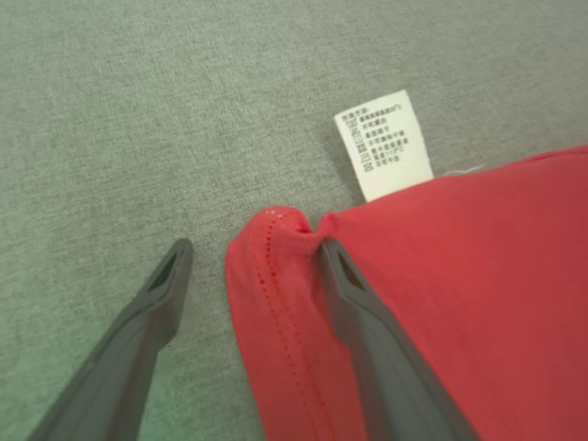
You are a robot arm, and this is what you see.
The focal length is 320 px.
Which one is closer to the lens, the red cloth at column 485, row 283 or pixel column 1, row 299, in this image?
pixel column 1, row 299
Is it the label at column 385, row 145 or pixel column 261, row 305 that's closer to the camera?
pixel column 261, row 305
What's the length of the vector from the red cloth at column 485, row 283 to pixel column 261, row 305?
2.9 in
In terms of depth, which comes first from the camera: pixel column 526, row 239 or pixel column 19, row 275?
pixel column 19, row 275
What's the z-distance of pixel column 152, row 60 from the camera?
4.8 in
